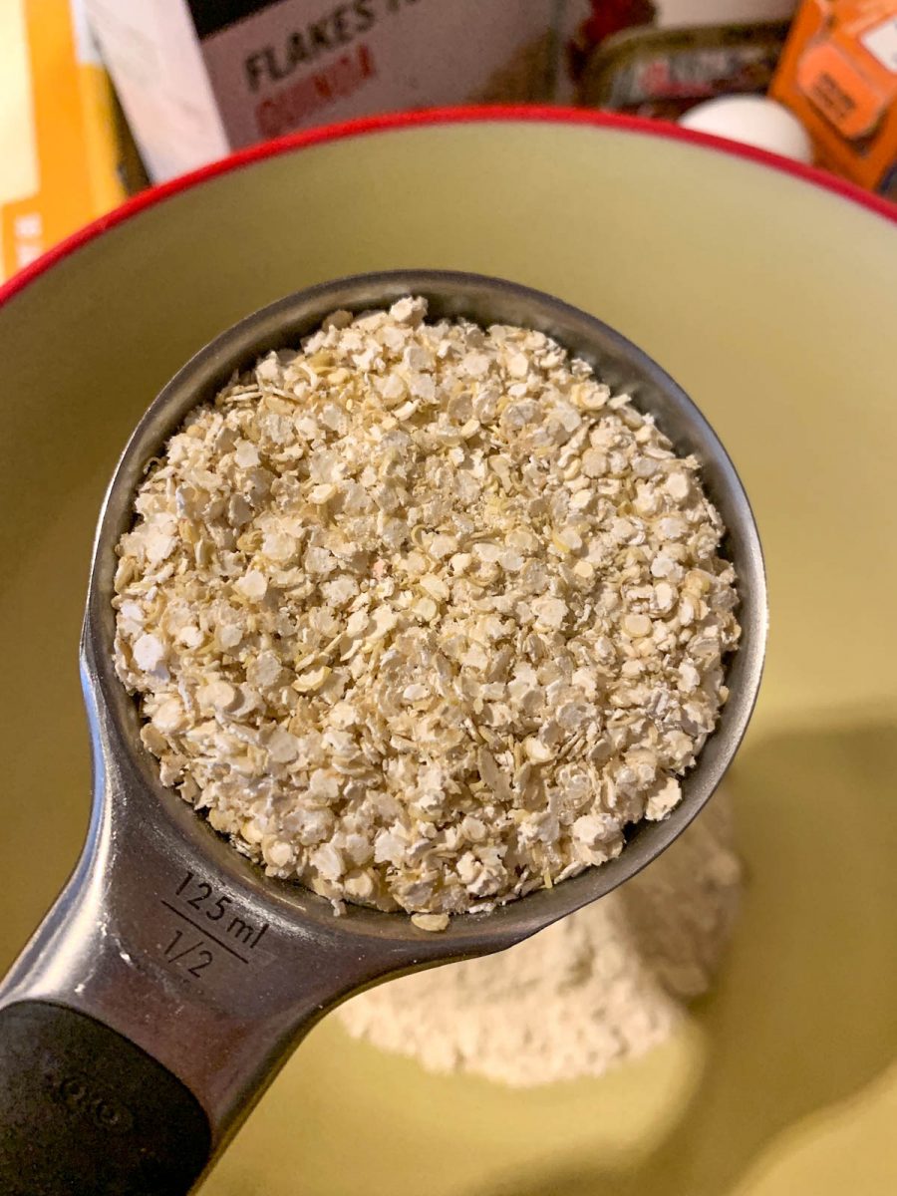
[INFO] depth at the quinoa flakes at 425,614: 16.8 centimeters
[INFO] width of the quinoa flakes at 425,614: 7.3 centimeters
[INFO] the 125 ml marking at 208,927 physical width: 1.2 centimeters
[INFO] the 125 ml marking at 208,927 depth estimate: 16.3 centimeters
